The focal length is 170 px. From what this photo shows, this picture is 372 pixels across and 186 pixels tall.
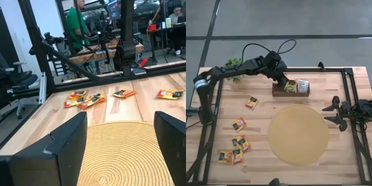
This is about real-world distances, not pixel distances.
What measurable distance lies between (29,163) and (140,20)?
4.042 meters

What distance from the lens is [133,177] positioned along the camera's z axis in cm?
28.4

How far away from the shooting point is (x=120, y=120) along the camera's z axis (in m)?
0.464

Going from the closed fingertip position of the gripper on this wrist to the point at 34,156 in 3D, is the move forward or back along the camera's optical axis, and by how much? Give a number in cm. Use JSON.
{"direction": "back", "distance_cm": 5.0}

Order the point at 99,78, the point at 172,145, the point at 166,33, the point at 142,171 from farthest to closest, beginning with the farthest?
1. the point at 166,33
2. the point at 99,78
3. the point at 142,171
4. the point at 172,145

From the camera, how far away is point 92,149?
0.381 meters

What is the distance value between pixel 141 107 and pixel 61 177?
0.467m

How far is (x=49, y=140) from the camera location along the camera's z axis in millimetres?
69

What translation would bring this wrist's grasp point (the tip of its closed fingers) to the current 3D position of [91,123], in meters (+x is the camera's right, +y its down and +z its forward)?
(-0.025, 0.070, 0.376)

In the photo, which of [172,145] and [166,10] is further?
[166,10]

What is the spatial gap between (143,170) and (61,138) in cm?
27.2

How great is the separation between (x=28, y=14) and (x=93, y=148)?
59.7 centimetres

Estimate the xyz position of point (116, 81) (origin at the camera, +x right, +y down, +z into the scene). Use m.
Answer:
(0.110, -0.054, 0.768)

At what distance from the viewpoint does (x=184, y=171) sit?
7.0 centimetres

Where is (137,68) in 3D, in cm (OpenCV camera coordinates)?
(21.1, -11.9, 78.3)

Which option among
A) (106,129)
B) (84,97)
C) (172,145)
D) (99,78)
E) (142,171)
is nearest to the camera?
(172,145)

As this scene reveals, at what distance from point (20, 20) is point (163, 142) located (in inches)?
141.98

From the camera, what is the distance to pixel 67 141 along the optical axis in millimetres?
70

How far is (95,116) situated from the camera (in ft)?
1.704

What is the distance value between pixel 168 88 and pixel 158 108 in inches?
5.98

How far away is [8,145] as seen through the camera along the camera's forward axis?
19.09 inches

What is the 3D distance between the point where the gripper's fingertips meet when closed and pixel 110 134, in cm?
31.9

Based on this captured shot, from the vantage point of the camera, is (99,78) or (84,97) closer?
(84,97)

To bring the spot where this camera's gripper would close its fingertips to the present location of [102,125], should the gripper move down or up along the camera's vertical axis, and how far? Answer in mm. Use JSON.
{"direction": "down", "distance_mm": 70}

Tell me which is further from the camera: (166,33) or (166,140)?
(166,33)

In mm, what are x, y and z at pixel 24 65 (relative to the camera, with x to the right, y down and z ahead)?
(-1336, -545, 3426)

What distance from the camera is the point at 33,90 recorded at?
2.828ft
